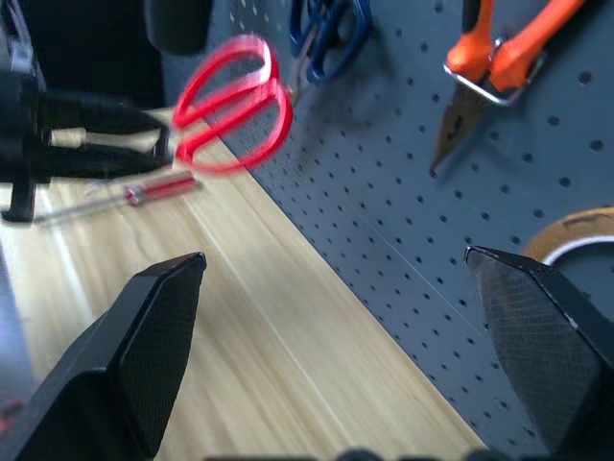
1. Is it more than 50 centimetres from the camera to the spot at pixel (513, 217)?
No.
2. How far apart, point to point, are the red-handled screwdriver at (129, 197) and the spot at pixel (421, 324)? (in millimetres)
Around 352 millimetres.
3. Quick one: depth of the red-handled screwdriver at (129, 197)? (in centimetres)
Around 44.6 centimetres.
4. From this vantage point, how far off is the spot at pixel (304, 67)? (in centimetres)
Around 33.0 centimetres.
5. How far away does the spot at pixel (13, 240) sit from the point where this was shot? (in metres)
Around 0.378 metres.
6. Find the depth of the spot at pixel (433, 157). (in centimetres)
Around 26.6 centimetres.
